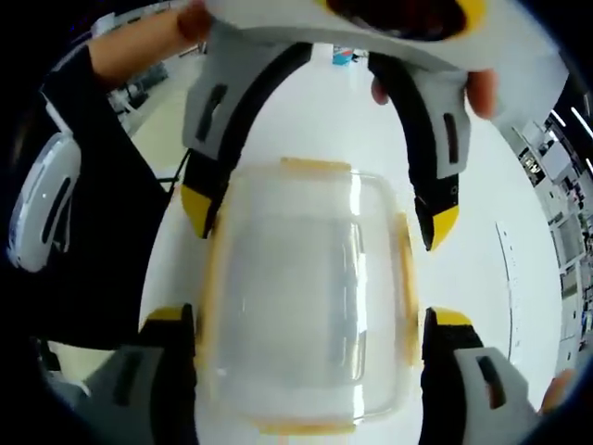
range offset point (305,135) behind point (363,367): 142 mm
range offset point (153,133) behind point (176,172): 738 mm
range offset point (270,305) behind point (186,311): 89 mm
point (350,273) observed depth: 199 mm
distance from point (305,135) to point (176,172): 426 mm
